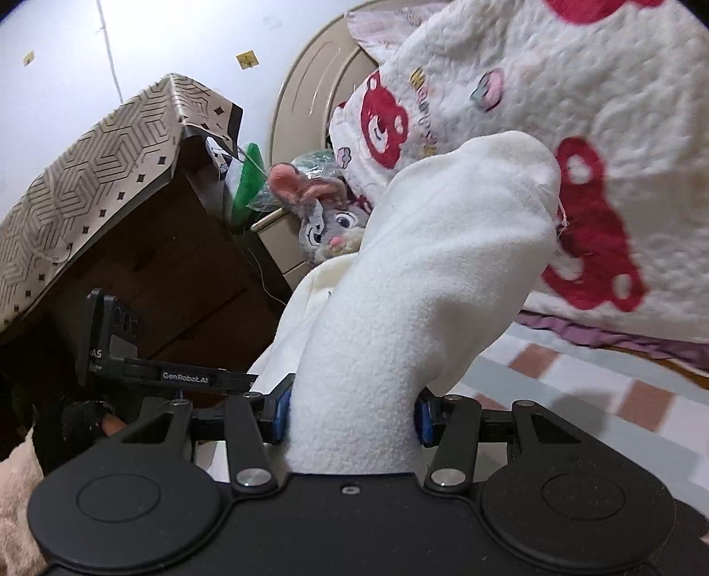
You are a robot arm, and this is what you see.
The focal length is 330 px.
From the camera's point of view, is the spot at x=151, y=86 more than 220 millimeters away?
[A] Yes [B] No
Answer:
A
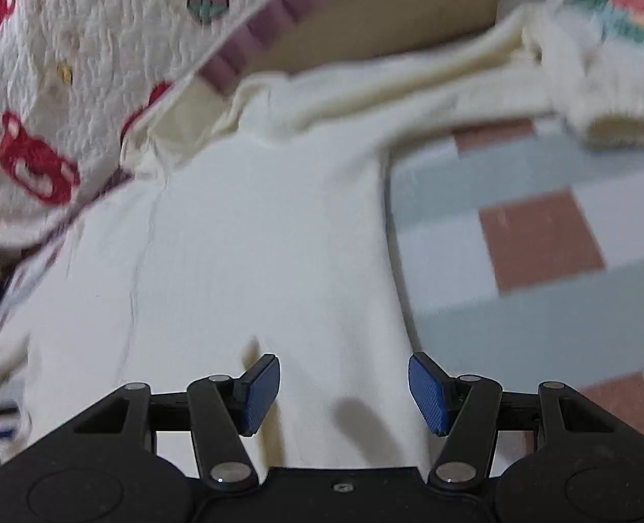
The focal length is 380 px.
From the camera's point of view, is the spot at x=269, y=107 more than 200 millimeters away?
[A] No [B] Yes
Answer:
B
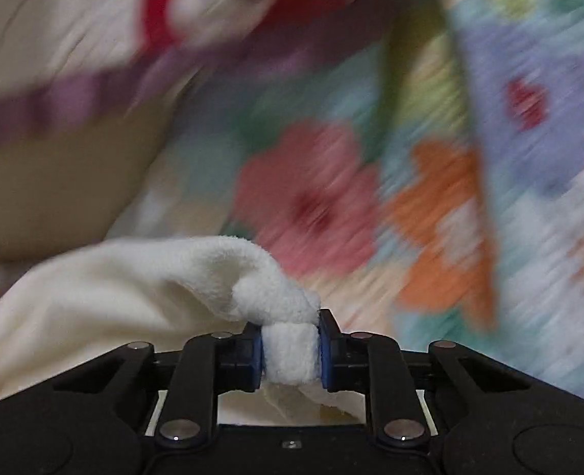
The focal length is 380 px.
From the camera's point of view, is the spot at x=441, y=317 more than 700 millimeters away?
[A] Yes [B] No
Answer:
B
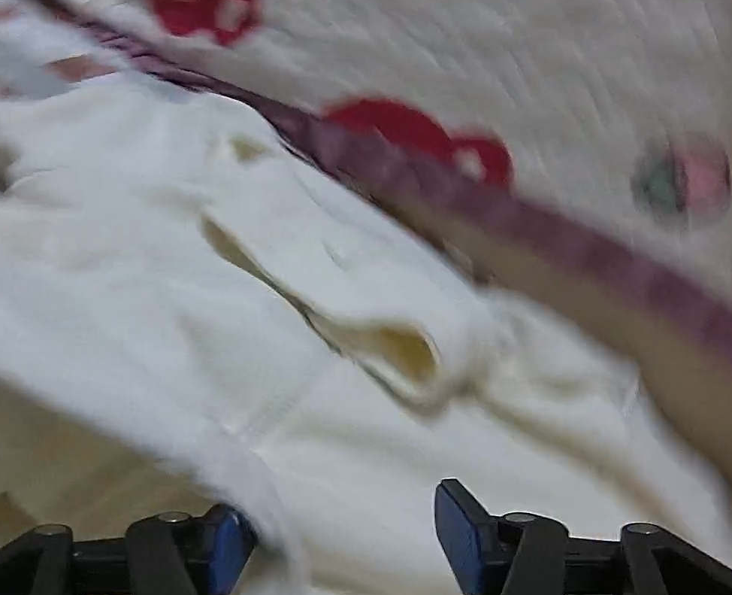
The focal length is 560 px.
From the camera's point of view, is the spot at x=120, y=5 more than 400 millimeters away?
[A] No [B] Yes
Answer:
B
